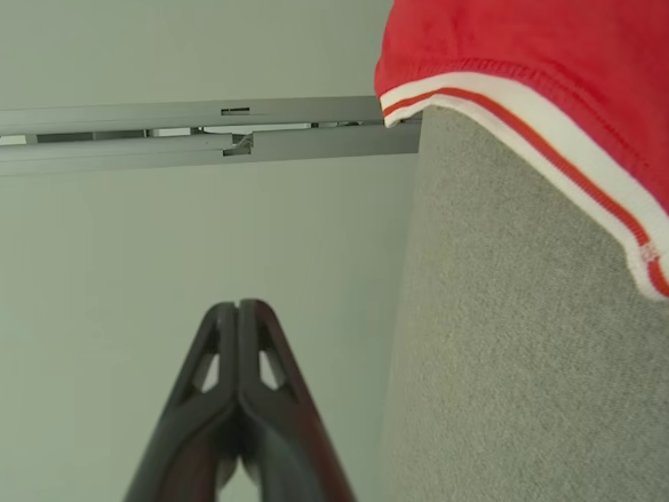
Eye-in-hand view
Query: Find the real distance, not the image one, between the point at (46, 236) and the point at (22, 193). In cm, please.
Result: Approx. 6.0 centimetres.
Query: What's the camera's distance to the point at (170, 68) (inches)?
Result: Approx. 24.0 inches.
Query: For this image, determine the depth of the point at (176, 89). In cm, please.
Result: Approx. 62.0 centimetres.
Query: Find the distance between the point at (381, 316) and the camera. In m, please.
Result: Approx. 0.793 metres.
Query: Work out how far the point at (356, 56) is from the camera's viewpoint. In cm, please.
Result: Approx. 65.3 centimetres.
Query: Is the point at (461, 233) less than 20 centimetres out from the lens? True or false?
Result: False.
